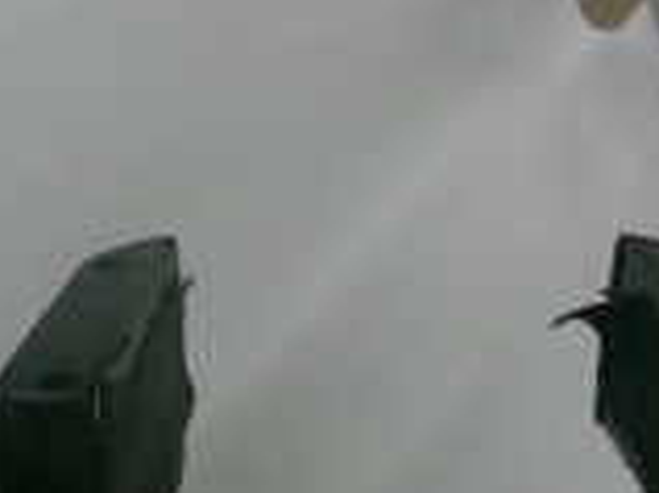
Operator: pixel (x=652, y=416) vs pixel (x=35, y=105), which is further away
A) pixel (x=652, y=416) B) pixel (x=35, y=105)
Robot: B
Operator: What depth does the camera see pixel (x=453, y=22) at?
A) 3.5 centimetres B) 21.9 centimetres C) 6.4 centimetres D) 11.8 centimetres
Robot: B
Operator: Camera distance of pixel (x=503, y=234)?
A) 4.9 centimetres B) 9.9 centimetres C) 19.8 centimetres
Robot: C
